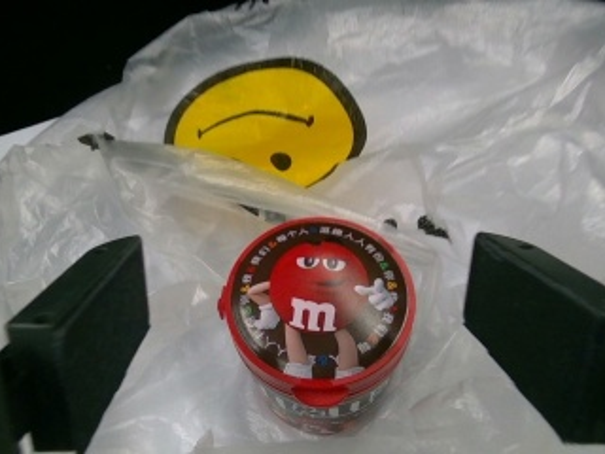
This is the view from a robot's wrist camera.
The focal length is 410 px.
Would the red lid make it through a 10 cm-wide passage? True or false?
true
Quick one: depth of the red lid in cm?
13.4 cm
